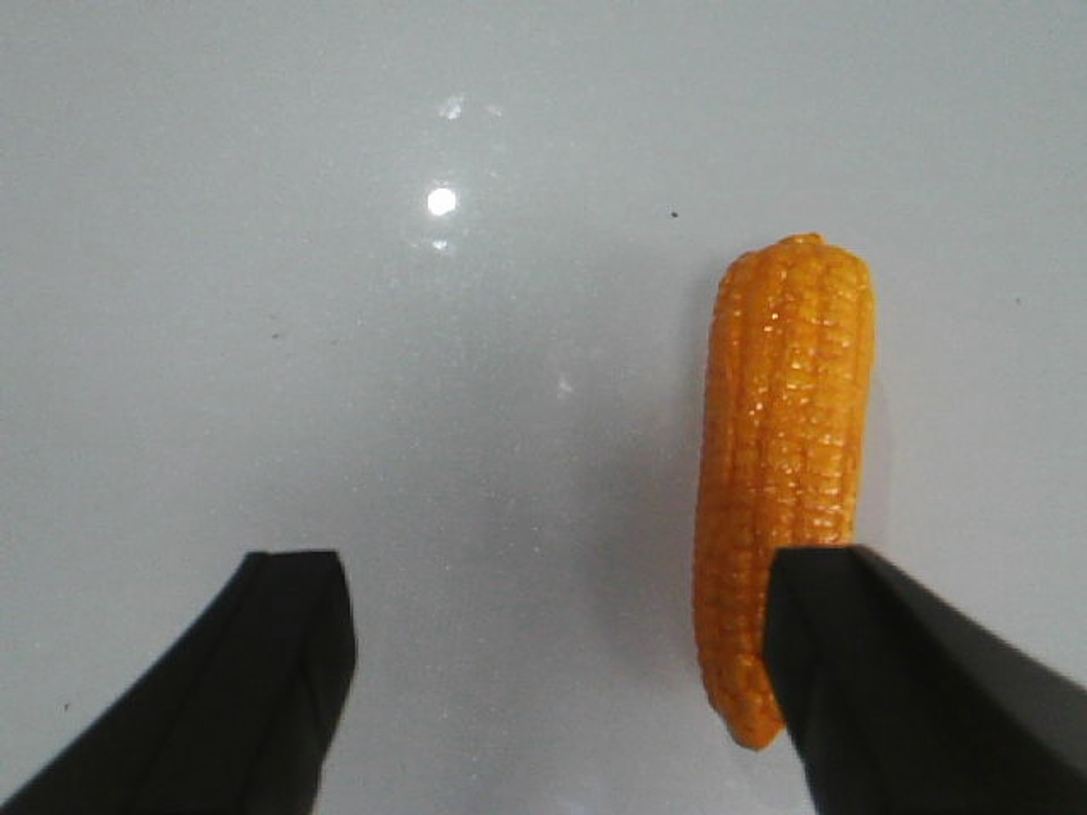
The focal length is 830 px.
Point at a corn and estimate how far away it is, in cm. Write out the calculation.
Location: (794, 313)
Endpoints: (700, 484), (854, 497)
Size in the image = √((854 - 700)² + (497 - 484)²) = 155 px
Physical size ≈ 3.9 cm
Depth = focal length × physical size / size in the image = 830 × 3.9 / 155 = 20.9 cm
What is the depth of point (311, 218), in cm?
29.7
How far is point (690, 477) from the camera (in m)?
0.26
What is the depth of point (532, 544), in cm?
25.6
